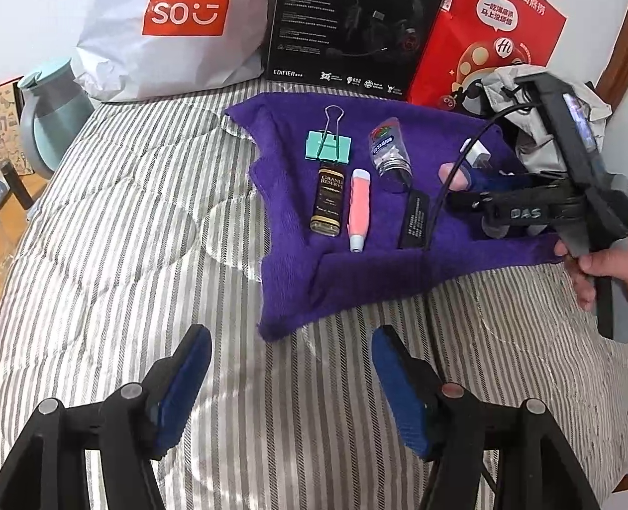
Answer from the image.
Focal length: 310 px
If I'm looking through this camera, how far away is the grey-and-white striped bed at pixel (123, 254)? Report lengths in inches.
around 7.7 in
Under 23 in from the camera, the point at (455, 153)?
yes
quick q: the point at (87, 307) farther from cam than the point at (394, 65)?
no
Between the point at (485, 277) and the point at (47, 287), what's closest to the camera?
the point at (47, 287)
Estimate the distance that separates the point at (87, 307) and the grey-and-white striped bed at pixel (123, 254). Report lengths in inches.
around 1.9 in
